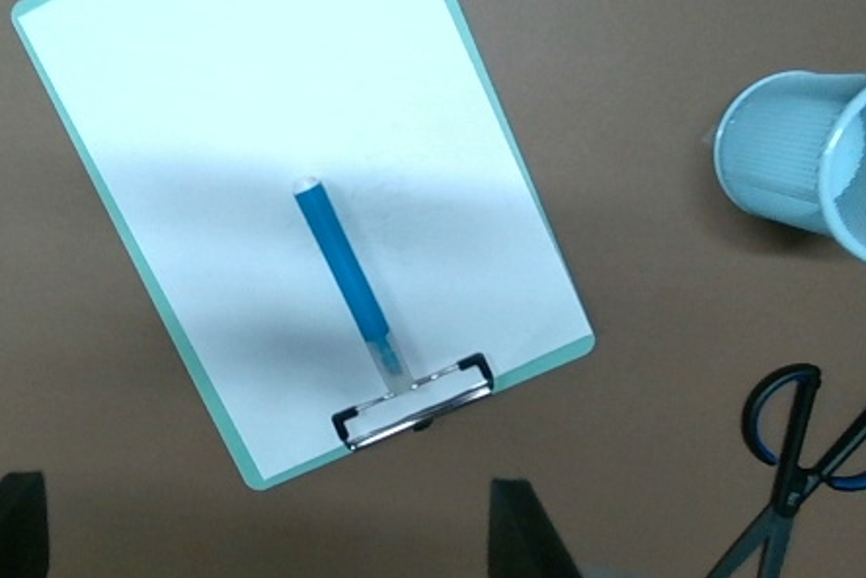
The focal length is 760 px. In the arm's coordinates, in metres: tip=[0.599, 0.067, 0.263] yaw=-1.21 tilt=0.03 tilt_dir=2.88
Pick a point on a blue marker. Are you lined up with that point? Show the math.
Blue marker: at (313, 200)
Where the gripper would land: (308, 262)
Gap right in the picture ~ 0.003 m
Gap up in the picture ~ 0.037 m
Picture right, in the arm's axes = (cos(yaw), sin(yaw)) = (cos(-1.21), sin(-1.21)) = (0.353, -0.936)
Picture up, in the arm's axes = (-sin(yaw), cos(yaw)) = (0.936, 0.353)
Move = gap right * picture right + gap up * picture up = 0.003 * (0.353, -0.936) + 0.037 * (0.936, 0.353) = (0.036, 0.010) m
Target = tip + move = (0.599, 0.067) + (0.036, 0.010) = (0.635, 0.077) m
Length of the move = sqrt(0.036**2 + 0.010**2) = 0.037 m
Lined up (within 0.02 m)? 0.037 >= 0.02, so no
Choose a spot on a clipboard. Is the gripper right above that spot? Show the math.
Clipboard: at (277, 41)
Where the gripper would land: (308, 262)
Gap right in the picture ~ -0.015 m
Gap up in the picture ~ 0.122 m
Picture right, in the arm's axes = (cos(yaw), sin(yaw)) = (cos(-1.21), sin(-1.21)) = (0.353, -0.936)
Picture up, in the arm's axes = (-sin(yaw), cos(yaw)) = (0.936, 0.353)
Move = gap right * picture right + gap up * picture up = -0.015 * (0.353, -0.936) + 0.122 * (0.936, 0.353) = (0.109, 0.057) m
Target = tip + move = (0.599, 0.067) + (0.109, 0.057) = (0.708, 0.124) m
Length of the move = sqrt(0.109**2 + 0.057**2) = 0.123 m
Lined up (within 0.02 m)? 0.123 >= 0.02, so no
